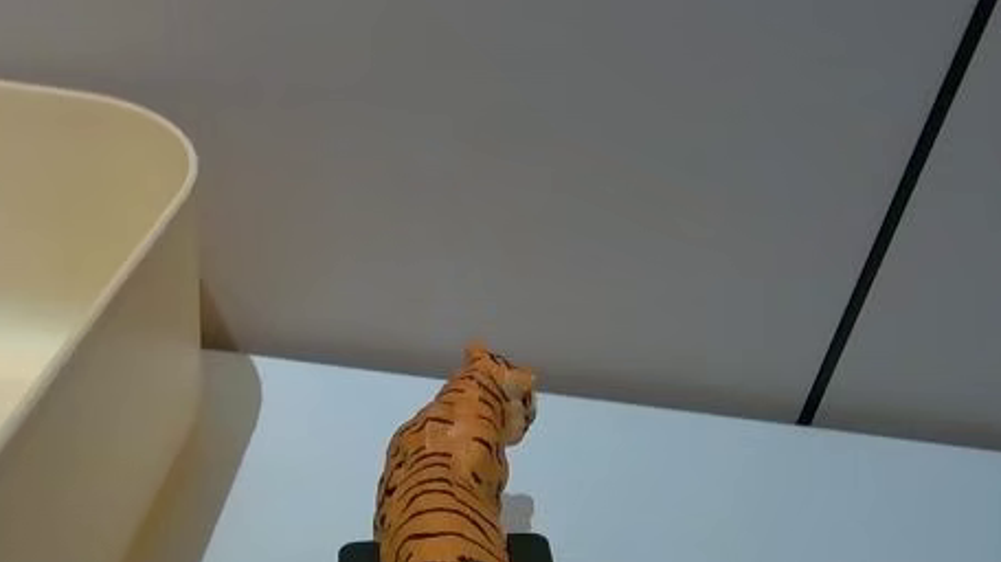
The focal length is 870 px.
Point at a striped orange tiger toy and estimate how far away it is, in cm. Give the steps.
Location: (448, 514)
Endpoints: (377, 543), (506, 550)
Span in pixels = √((506 - 377)² + (550 - 543)²) = 129 px
Actual span ≈ 2.5 cm
Distance = focal length × actual span / span in pixels = 870 × 2.5 / 129 = 16.9 cm
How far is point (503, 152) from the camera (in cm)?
25.0
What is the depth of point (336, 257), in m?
0.278
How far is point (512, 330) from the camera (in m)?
0.287
